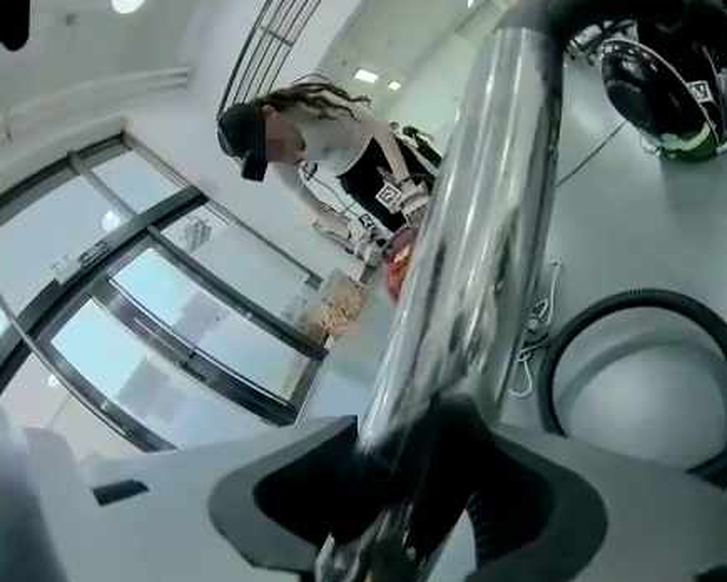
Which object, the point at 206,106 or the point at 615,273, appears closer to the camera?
the point at 615,273

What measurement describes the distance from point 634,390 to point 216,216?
13.390 ft

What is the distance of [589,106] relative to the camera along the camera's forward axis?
1.010 metres

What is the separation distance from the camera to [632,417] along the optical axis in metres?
0.278

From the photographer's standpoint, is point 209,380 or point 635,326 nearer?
point 635,326

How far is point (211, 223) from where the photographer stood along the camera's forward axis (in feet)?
10.387

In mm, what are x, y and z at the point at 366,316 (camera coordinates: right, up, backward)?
(29, -256, -2500)

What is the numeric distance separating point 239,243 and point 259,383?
5.961 feet

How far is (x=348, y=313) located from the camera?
2.855m

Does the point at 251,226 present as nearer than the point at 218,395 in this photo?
No

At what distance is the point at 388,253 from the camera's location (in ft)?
2.438

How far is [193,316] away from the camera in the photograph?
7.848 feet

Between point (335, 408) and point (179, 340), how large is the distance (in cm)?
166.4

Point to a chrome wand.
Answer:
[473, 213]

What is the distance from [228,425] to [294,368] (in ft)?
2.917

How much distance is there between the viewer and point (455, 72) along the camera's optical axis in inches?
192.35

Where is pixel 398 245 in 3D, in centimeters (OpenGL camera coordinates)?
(9.8, 13.2, -70.9)

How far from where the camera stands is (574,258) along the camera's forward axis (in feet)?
2.072
